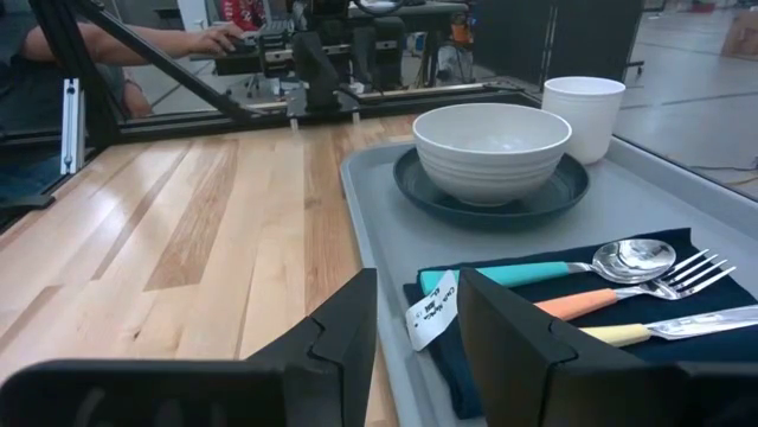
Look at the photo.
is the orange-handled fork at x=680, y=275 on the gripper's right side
Yep
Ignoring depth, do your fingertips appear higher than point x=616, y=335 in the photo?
Yep
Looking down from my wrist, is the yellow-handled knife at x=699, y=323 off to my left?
Nope
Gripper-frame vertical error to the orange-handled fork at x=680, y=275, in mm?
85 mm down
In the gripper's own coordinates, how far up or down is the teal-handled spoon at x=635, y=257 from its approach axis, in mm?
76 mm down
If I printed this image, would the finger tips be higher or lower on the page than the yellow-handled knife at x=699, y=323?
Higher
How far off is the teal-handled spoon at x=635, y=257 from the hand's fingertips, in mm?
About 256 mm
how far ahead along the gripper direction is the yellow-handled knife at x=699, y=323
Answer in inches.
About 4.4 in
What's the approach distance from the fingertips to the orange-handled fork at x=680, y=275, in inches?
About 6.0 in
